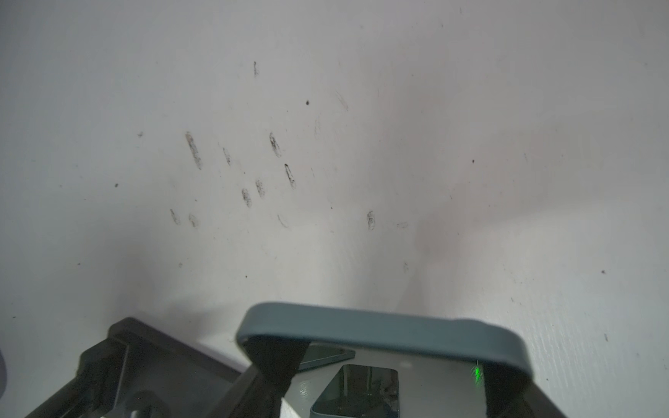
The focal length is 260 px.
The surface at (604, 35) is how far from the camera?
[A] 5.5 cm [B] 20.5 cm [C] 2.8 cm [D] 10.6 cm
D
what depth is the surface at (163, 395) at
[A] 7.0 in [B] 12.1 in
A
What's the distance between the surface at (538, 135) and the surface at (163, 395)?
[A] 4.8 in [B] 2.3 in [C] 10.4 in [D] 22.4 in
C
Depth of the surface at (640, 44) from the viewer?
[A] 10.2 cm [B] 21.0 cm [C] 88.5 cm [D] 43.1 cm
A
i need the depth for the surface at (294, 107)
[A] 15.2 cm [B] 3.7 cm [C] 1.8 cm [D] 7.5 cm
A
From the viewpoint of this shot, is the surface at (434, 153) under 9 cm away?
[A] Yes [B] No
B
